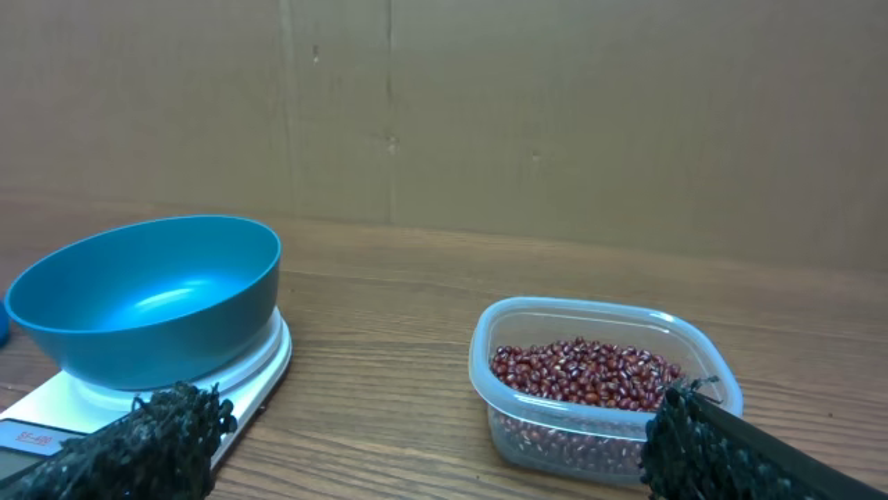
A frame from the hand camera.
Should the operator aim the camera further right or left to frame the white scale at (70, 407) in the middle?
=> Left.
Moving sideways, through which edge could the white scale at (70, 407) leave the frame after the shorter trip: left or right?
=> Left.
